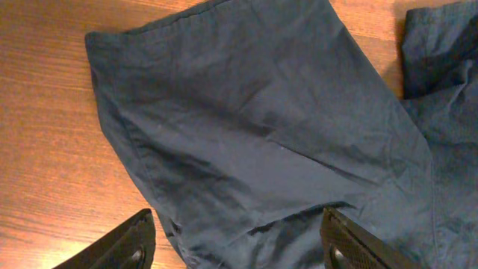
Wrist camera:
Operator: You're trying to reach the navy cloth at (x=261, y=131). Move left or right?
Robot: Right
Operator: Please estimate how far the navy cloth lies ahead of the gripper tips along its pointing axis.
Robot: About 0.171 m
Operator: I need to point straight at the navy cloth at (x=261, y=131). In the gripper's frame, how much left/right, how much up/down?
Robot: Right 0.025 m / down 0.041 m
